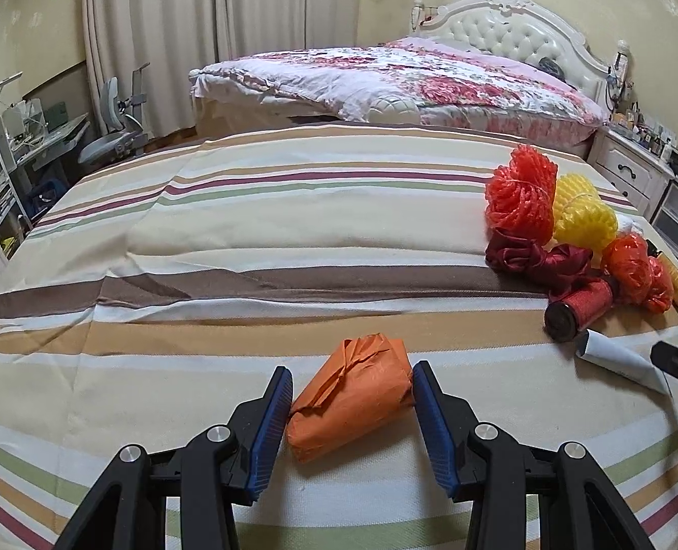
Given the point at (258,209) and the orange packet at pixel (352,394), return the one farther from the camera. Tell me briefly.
The point at (258,209), by depth.
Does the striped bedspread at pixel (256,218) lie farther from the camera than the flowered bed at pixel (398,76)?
no
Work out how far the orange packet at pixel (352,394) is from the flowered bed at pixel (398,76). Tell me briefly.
~0.711 meters
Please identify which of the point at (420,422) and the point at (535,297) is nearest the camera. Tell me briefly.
Closer: the point at (420,422)
